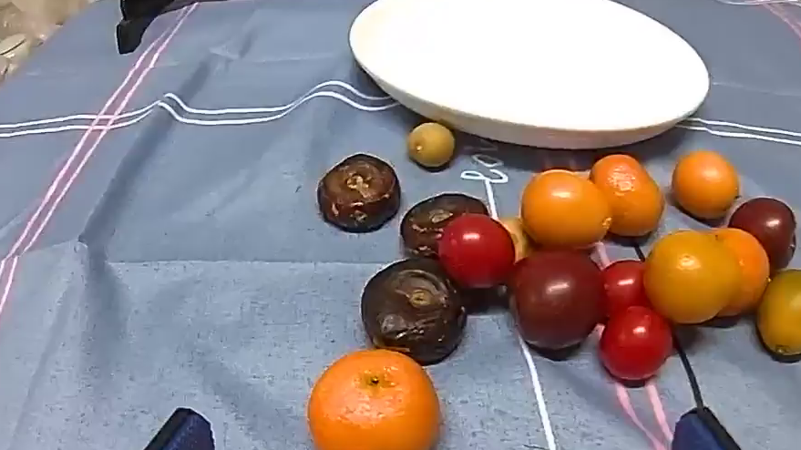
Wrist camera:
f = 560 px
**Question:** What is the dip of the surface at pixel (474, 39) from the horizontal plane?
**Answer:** 5 deg.

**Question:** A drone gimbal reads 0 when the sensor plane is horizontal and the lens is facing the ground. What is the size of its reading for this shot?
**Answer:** 47 deg.

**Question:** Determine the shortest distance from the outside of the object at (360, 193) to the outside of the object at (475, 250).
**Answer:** 2.1 in.

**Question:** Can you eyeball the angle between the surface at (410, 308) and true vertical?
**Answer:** 82 deg.

